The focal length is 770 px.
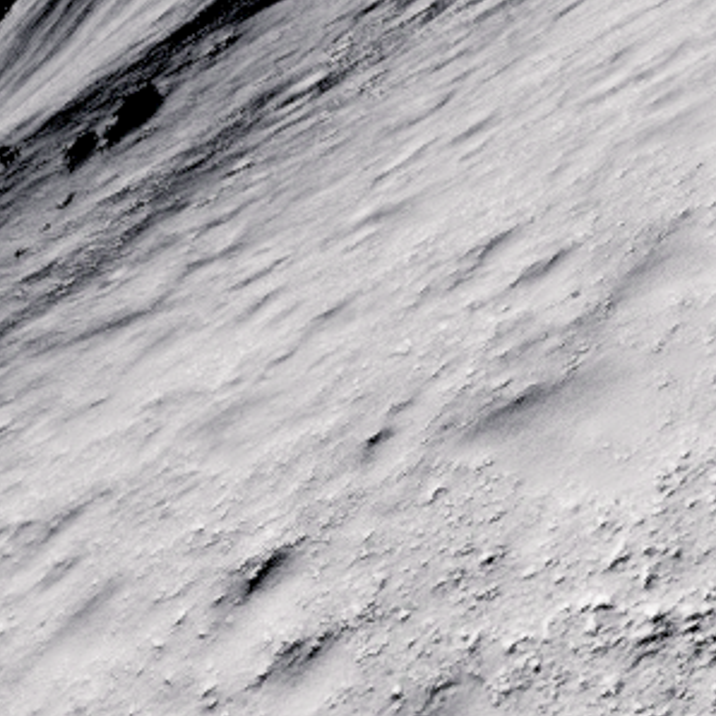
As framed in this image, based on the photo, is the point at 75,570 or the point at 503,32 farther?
the point at 503,32

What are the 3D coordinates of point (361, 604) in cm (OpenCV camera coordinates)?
(2, 166, 523)

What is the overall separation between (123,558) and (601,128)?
717 cm

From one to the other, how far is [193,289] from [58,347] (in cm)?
338

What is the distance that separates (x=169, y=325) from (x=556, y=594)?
9605 mm

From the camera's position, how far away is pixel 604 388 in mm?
5552

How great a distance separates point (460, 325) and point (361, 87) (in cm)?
1284

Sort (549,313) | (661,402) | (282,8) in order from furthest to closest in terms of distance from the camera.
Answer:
(282,8) → (549,313) → (661,402)

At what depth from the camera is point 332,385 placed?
796 centimetres

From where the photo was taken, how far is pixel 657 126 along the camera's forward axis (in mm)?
8308

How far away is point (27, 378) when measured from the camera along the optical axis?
14448mm

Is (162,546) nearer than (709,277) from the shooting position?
No

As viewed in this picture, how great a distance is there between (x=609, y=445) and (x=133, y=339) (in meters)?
9.93

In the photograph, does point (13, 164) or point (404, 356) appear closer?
point (404, 356)

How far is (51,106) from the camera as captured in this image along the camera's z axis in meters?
36.7

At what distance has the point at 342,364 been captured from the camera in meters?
8.23

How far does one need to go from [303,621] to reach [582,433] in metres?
2.33

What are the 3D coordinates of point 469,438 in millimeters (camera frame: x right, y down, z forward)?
(852, 613, 5963)

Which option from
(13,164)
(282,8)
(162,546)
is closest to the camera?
(162,546)

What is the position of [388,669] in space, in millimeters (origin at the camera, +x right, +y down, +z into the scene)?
(174, 1871, 4682)

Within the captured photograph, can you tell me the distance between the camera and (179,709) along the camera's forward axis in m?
5.42

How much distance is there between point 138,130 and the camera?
89.0 feet

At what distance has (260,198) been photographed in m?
16.1
